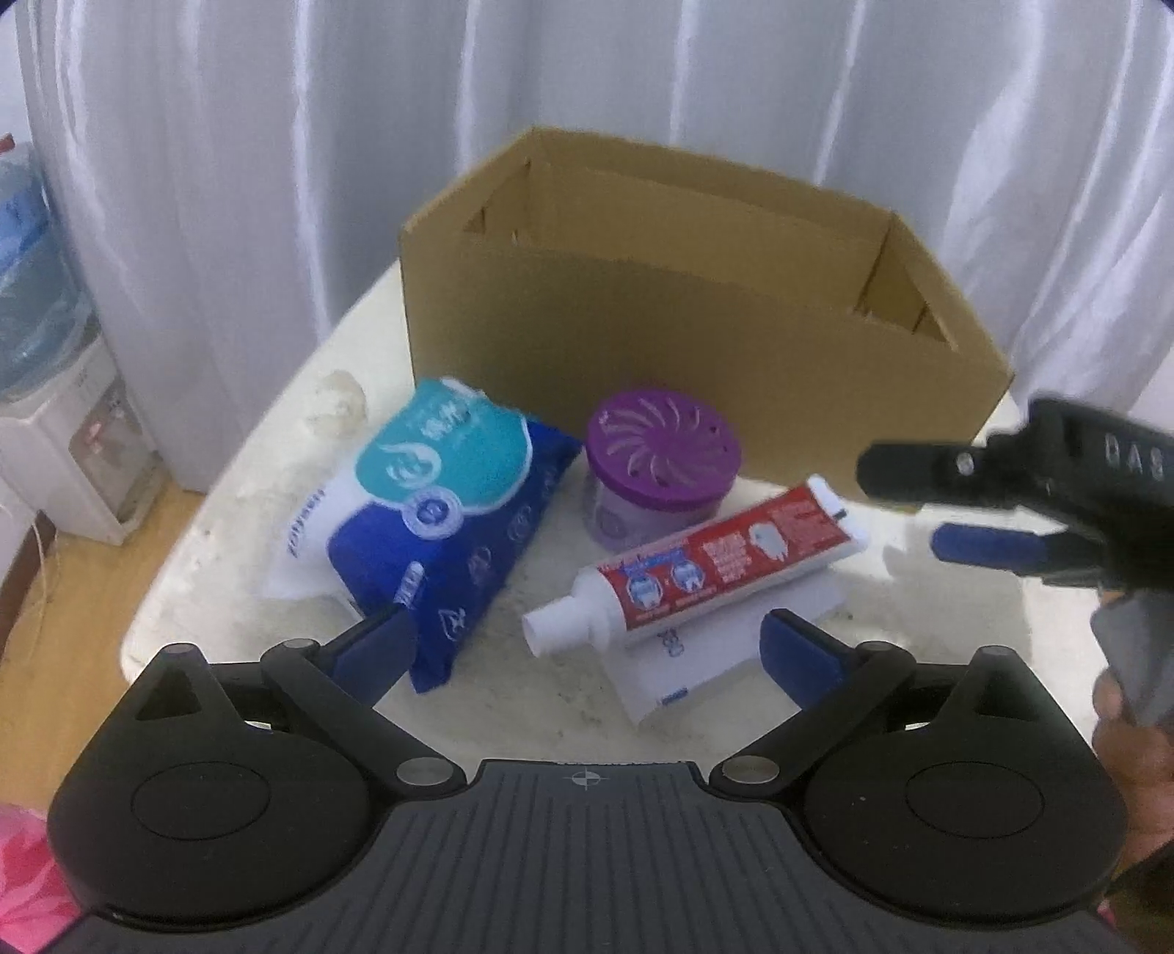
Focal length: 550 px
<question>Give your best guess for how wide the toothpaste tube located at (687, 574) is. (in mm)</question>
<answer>29 mm</answer>
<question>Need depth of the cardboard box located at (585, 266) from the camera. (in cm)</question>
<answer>21.3 cm</answer>
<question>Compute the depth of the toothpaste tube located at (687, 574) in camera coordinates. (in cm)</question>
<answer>17.9 cm</answer>
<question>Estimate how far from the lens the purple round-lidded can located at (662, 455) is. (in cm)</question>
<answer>21.5 cm</answer>
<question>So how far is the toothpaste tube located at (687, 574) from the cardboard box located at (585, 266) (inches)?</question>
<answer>5.1 in</answer>
